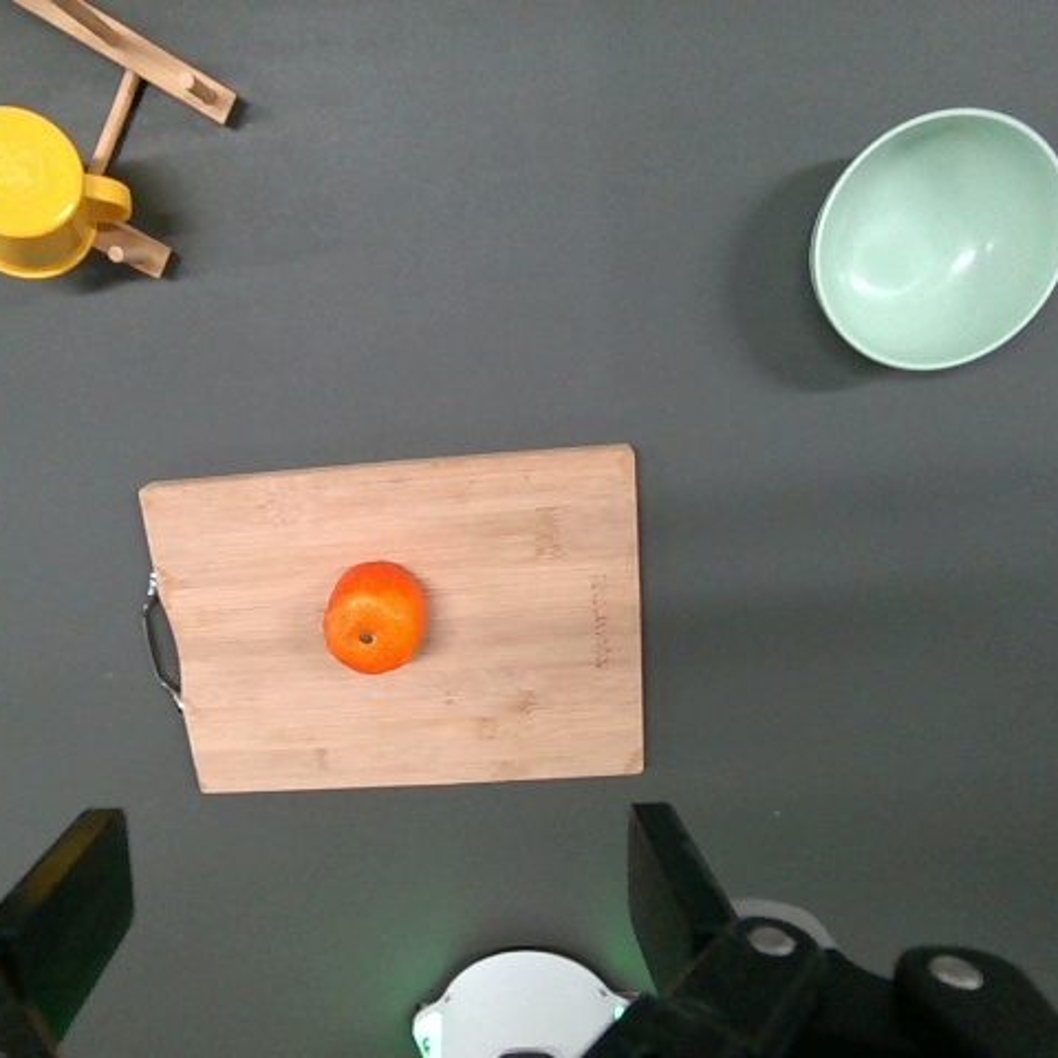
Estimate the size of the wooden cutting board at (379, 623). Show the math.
Real span ≈ 32.3 cm
Edge pixels: (176, 636), (638, 608)
Span in pixels = √((638 − 176)² + (636 − 608)²) = 463 px
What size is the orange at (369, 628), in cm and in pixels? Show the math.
Real span ≈ 7.2 cm
Edge pixels: (351, 666), (400, 567)
Span in pixels = √((400 − 351)² + (666 − 567)²) = 110 px
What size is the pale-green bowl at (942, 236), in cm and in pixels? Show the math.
Real span ≈ 13.1 cm
Edge pixels: (860, 155), (1025, 320)
Span in pixels = √((1025 − 860)² + (320 − 155)²) = 233 px
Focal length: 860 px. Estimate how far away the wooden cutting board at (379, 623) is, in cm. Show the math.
Distance = focal length × real span ÷ span in pixels = 860 × 32.3 ÷ 463 = 60.0 cm
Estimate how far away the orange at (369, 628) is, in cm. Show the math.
Distance = focal length × real span ÷ span in pixels = 860 × 7.2 ÷ 110 = 56.3 cm
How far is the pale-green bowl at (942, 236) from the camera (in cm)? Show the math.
Distance = focal length × real span ÷ span in pixels = 860 × 13.1 ÷ 233 = 48.4 cm
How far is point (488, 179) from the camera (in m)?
0.52
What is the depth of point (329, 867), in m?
0.66
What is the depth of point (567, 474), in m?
0.55
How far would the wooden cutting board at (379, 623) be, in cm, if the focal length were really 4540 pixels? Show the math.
Distance = focal length × real span ÷ span in pixels = 4540 × 32.3 ÷ 463 = 316.7 cm
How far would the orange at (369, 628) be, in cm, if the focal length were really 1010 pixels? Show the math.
Distance = focal length × real span ÷ span in pixels = 1010 × 7.2 ÷ 110 = 66.1 cm
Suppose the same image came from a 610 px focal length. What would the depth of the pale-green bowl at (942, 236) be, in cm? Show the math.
Distance = focal length × real span ÷ span in pixels = 610 × 13.1 ÷ 233 = 34.3 cm
